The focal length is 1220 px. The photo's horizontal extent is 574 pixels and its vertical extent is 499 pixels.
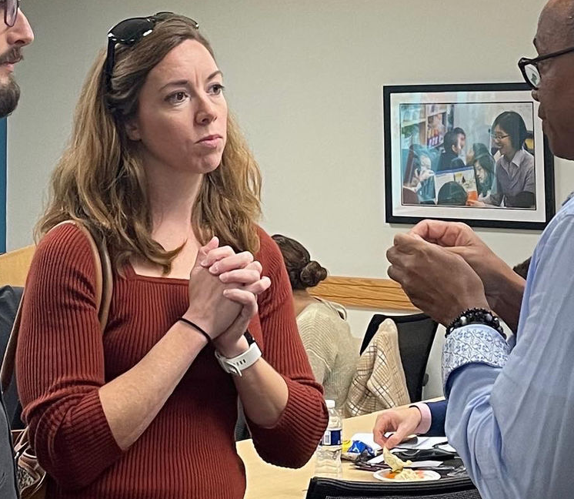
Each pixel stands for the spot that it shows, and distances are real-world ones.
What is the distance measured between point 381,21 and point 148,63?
4759 millimetres

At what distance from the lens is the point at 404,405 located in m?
4.49

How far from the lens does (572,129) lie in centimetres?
156

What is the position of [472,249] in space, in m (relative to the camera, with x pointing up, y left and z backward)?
(0.00, -0.28, -1.84)

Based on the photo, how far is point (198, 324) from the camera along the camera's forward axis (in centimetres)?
177

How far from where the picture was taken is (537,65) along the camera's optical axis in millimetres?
1590

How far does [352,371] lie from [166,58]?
2814 millimetres

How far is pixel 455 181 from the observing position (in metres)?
6.30

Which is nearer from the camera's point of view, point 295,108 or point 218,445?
point 218,445

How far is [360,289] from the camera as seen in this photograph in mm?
6621

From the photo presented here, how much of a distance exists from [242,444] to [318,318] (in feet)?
3.38

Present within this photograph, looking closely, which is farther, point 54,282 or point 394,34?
point 394,34

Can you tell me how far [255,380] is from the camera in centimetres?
182

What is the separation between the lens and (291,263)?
455cm

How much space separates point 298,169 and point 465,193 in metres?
1.10

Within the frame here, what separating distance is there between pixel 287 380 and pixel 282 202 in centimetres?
512

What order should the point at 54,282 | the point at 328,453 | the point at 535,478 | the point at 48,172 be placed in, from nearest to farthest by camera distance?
the point at 535,478 → the point at 54,282 → the point at 328,453 → the point at 48,172

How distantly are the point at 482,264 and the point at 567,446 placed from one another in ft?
1.61

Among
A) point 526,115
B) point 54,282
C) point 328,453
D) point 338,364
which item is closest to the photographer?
point 54,282

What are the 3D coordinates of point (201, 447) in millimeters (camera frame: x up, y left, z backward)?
(-293, 126, -1810)

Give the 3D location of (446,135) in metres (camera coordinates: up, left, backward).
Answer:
(0.59, -0.82, -6.31)

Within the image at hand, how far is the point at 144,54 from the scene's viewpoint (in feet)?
6.33

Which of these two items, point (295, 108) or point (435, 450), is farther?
point (295, 108)
